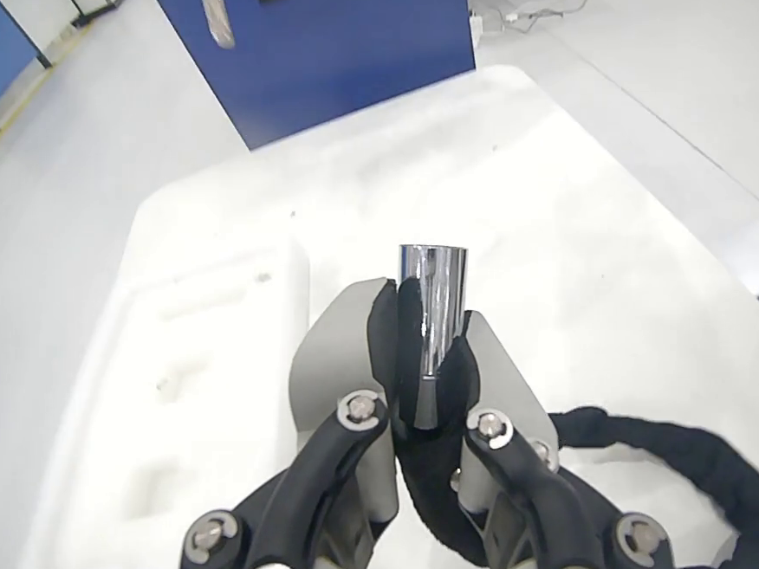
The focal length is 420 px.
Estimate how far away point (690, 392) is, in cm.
27.5
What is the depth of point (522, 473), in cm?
8.1
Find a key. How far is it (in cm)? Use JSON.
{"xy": [215, 17], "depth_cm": 16.5}
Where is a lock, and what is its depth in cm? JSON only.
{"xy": [432, 271], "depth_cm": 11.8}
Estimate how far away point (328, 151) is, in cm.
57.2
